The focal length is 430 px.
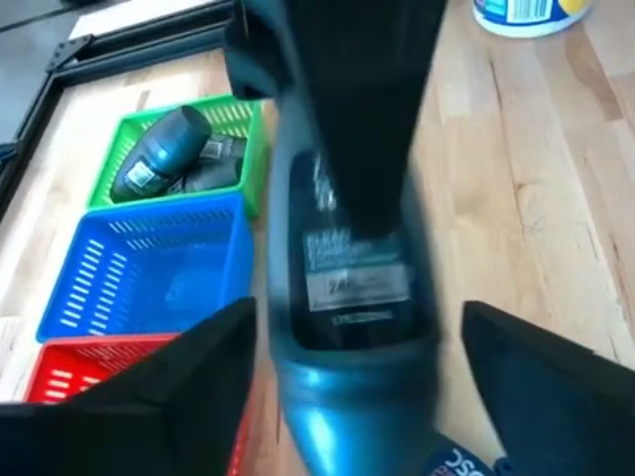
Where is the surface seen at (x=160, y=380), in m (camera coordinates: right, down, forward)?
(-0.024, 0.021, 0.064)

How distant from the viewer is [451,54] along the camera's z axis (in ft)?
1.483

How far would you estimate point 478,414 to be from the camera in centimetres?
27.6

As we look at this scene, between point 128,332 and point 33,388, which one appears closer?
point 33,388

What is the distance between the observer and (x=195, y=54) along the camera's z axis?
1.945ft

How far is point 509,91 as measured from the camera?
401mm

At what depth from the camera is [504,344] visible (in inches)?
3.33

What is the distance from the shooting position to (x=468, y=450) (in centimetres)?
26.4

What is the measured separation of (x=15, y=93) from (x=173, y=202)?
252.7 cm

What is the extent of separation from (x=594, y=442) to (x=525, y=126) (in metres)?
0.368

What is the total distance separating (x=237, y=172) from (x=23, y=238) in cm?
29.4

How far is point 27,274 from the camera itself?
447mm

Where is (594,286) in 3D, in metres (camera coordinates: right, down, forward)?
(0.190, 0.033, 0.289)

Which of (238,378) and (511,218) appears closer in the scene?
(238,378)

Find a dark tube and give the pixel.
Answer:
(349, 265)

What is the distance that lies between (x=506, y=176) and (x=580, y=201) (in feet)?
0.191

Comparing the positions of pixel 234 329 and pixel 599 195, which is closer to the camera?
pixel 234 329

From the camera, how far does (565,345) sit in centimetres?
7.8
